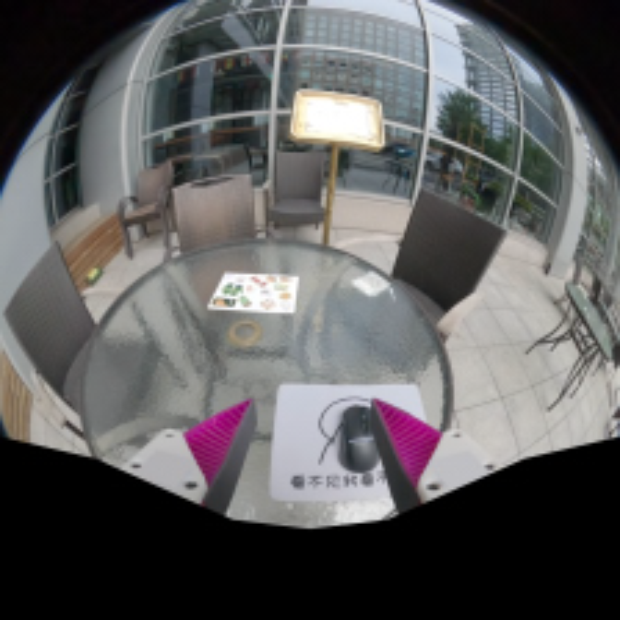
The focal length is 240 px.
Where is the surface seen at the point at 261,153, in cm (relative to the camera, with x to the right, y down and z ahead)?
(-59.5, -189.0, 245.7)

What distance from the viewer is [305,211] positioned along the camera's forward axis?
6.818ft

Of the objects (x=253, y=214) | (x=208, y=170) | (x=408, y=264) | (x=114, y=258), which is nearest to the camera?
(x=408, y=264)

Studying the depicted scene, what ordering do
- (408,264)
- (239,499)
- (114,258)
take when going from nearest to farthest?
(239,499) < (408,264) < (114,258)

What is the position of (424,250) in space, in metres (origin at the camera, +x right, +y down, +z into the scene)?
(0.592, -0.305, 1.133)

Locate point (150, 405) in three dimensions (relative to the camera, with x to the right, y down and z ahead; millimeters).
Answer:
(-300, 181, 353)

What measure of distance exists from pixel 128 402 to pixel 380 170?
10.470 ft

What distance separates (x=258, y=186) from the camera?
2.624 meters

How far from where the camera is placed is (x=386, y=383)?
43.3 centimetres

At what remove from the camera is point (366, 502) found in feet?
0.866

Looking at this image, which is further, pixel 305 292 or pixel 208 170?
pixel 208 170

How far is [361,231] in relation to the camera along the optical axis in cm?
278.2

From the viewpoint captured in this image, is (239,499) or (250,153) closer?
(239,499)

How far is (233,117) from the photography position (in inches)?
79.29

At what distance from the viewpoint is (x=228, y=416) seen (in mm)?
121

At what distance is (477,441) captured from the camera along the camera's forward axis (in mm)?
967

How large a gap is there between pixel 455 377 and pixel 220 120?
11.500ft

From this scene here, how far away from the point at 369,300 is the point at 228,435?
557mm

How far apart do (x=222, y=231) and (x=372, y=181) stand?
2.188 meters

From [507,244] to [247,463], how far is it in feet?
14.986

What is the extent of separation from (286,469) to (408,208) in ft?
10.204

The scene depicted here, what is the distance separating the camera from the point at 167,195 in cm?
209.9

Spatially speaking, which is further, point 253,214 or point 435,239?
point 253,214
